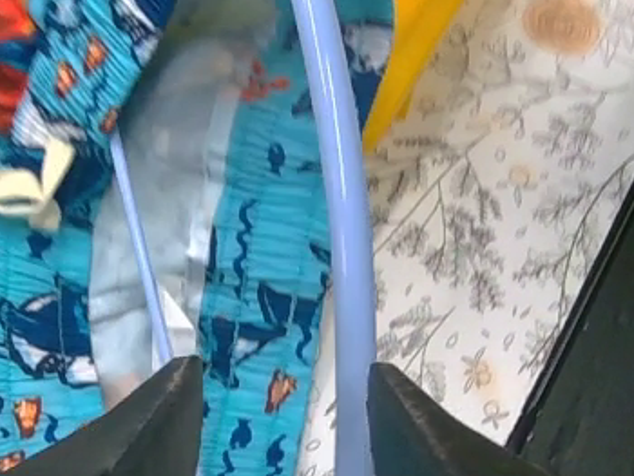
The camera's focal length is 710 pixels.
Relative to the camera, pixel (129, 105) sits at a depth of 24.8 cm.
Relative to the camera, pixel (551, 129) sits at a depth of 33.9 cm.
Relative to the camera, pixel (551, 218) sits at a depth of 31.7 cm.
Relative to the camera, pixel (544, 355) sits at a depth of 28.7 cm.
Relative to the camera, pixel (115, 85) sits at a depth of 23.6 cm.
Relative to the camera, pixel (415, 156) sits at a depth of 32.6 cm.
